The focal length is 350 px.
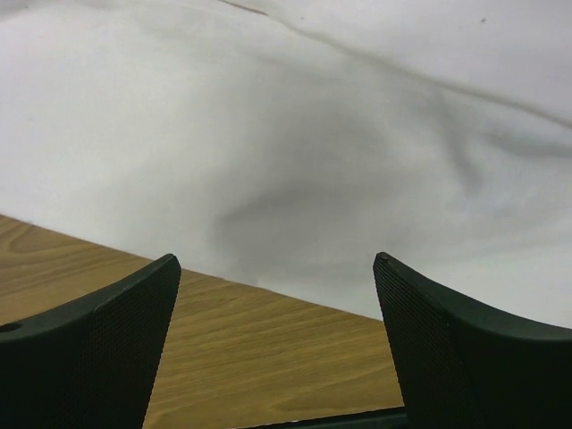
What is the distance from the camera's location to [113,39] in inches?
5.58

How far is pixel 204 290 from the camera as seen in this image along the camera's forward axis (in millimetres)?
200

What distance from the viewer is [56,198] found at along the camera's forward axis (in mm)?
183

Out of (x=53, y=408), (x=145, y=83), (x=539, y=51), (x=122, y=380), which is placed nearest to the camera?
(x=53, y=408)

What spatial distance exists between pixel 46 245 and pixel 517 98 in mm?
246

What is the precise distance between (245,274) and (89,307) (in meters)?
0.103

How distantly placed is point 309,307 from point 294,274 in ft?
0.077

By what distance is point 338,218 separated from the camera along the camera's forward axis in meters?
0.168

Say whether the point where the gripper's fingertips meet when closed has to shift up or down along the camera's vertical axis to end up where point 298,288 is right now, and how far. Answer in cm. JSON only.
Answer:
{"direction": "down", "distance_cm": 1.9}

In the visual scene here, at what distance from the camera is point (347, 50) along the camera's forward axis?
0.436 feet

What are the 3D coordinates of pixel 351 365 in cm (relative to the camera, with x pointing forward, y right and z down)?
(21.2, 3.8, 9.0)

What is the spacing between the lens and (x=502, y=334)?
0.065m

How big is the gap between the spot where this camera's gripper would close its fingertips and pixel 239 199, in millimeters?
39

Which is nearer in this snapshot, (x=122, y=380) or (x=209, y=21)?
(x=122, y=380)

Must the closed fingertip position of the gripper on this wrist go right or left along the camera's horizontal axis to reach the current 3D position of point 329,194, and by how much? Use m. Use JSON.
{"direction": "right", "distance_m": 0.025}

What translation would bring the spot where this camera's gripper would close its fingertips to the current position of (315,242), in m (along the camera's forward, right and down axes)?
(0.027, 0.019, -0.007)

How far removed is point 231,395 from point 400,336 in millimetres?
169

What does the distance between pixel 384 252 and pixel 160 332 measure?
101 millimetres

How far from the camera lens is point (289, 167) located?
0.159 meters

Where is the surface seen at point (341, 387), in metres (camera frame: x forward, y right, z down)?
(0.222, 0.034, 0.109)

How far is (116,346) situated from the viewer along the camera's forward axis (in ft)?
0.316

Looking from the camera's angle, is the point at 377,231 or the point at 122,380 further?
the point at 377,231

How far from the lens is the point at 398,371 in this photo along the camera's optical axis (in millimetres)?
120

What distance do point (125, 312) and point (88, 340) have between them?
0.019 meters

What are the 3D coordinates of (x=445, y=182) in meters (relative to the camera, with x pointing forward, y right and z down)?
(0.153, 0.069, -0.015)

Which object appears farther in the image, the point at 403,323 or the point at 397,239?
the point at 397,239

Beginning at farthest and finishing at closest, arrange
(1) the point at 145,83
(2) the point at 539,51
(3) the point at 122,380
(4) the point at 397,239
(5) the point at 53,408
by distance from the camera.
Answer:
(4) the point at 397,239 > (1) the point at 145,83 > (2) the point at 539,51 > (3) the point at 122,380 > (5) the point at 53,408
